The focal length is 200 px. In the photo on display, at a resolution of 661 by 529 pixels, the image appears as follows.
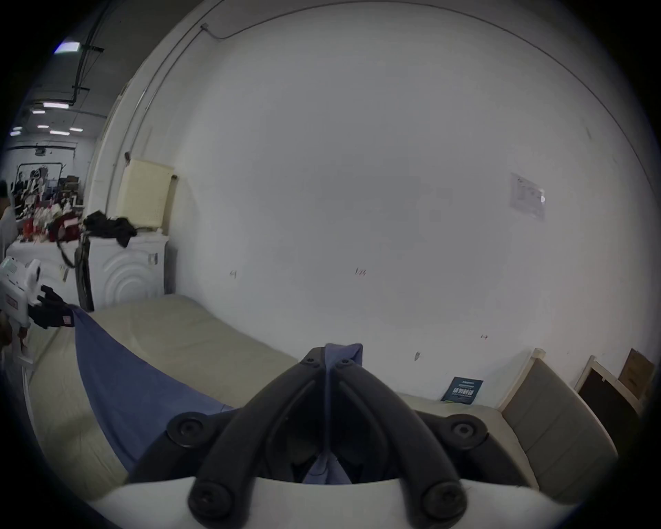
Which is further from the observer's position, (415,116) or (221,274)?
(221,274)

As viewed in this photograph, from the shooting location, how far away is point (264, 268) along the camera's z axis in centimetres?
90.0

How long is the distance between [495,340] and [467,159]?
78.3 cm

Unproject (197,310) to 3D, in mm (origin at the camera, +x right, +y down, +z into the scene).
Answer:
(-765, 262, 933)

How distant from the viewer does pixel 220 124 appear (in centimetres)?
95.0

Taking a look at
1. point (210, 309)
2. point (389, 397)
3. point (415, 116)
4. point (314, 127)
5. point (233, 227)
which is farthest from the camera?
point (210, 309)

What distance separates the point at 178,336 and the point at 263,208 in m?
0.724

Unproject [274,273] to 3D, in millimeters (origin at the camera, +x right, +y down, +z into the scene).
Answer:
(-261, 40, 885)

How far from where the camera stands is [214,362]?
0.630 meters

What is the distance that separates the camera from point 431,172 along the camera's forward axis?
2.147ft

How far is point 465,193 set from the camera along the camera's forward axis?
2.041ft

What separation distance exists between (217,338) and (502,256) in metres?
1.304

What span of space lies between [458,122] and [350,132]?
0.498 metres

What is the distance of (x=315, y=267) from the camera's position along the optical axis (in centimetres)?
82.4

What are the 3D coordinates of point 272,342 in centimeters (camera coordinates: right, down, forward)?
(-29.5, 39.4, 91.5)

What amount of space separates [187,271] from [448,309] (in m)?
1.507

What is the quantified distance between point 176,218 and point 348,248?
50.53 inches

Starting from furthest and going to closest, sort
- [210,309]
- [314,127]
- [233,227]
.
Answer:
[210,309]
[233,227]
[314,127]

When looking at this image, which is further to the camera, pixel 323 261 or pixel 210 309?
pixel 210 309

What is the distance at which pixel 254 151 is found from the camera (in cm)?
87.8

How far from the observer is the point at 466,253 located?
0.644 metres

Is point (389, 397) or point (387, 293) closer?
point (389, 397)

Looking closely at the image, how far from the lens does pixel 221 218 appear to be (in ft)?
3.178
